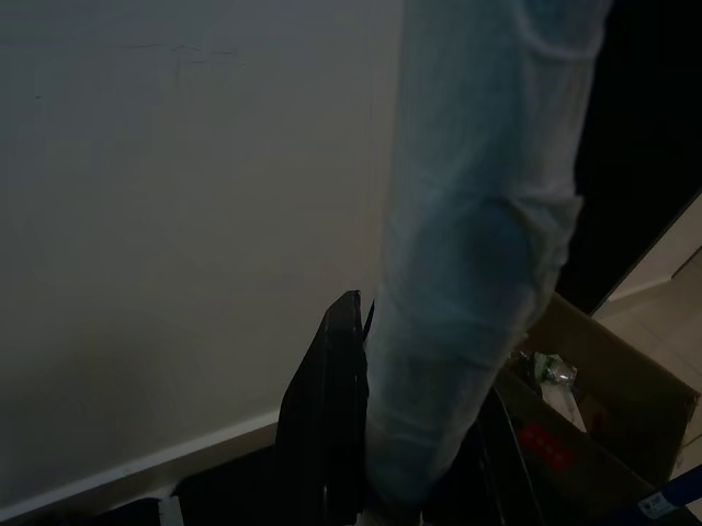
Which sits closer to the camera, the point at (189,472) or the point at (69,277), in this frame? Answer in a sentence.
When the point at (189,472) and the point at (69,277) are compared by distance to the camera, the closer is the point at (69,277).
Is the point at (77,68) in excess of 20 centimeters from the lens? (yes/no)
Yes
What is the distance between the camera and the point at (146,98), in cm? A rough figure will do. Answer in a sentence.
Looking through the camera, the point at (146,98) is about 30 centimeters away.
Tell me: the point at (272,311) or the point at (241,21), which is nearer the camera? Answer in a sentence.
When the point at (272,311) and the point at (241,21) are compared by distance to the camera, the closer is the point at (241,21).
how far away is the point at (346,16) from the camera in this shot
Use cm. A rough figure will do. Answer in a sentence.
Seen from the camera, the point at (346,16) lies at a depth of 33 centimeters.
Give me the direct distance from the point at (272,311) to the point at (77,68). Use cm. A rough figure will do. Answer in a sentence.
Going straight from the point at (272,311) to the point at (77,68) covers 31 centimeters.
